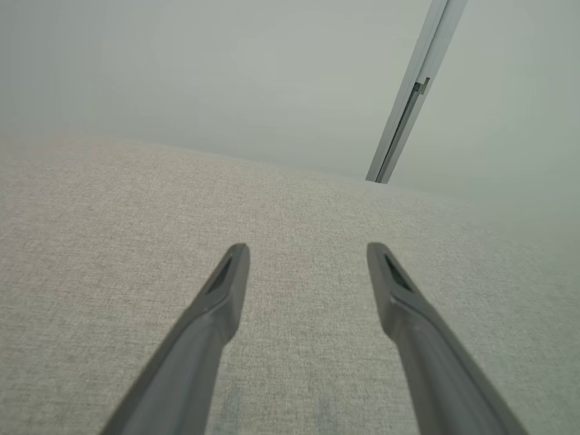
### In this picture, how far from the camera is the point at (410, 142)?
The point at (410, 142) sits about 0.695 metres away.

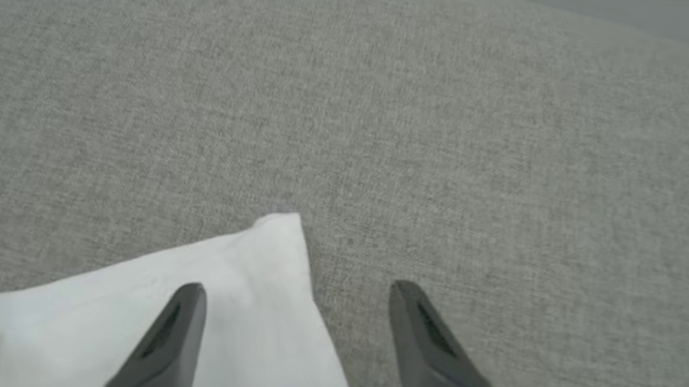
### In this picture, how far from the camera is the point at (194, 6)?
The point at (194, 6) sits about 0.172 metres away.

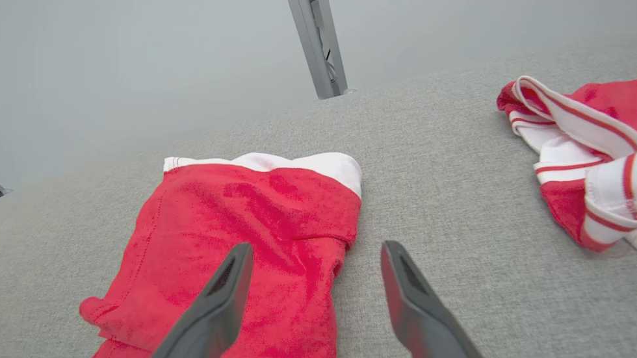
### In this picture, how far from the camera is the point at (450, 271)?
The point at (450, 271) sits about 0.176 metres away.

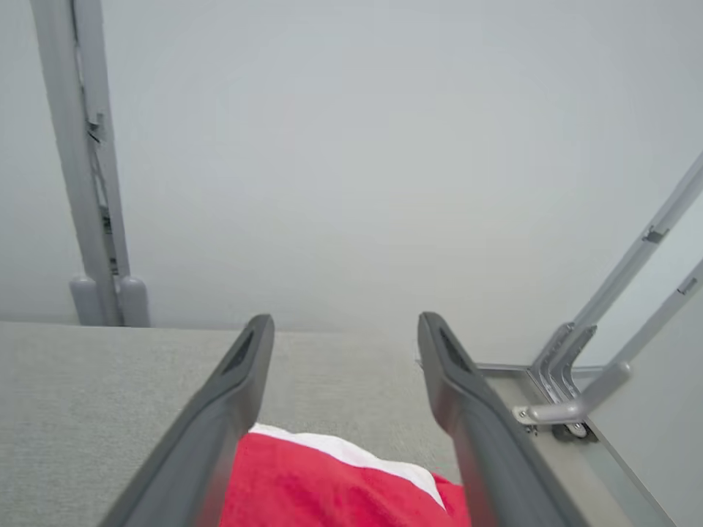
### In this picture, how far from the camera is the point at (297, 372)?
The point at (297, 372) sits about 0.381 metres away.

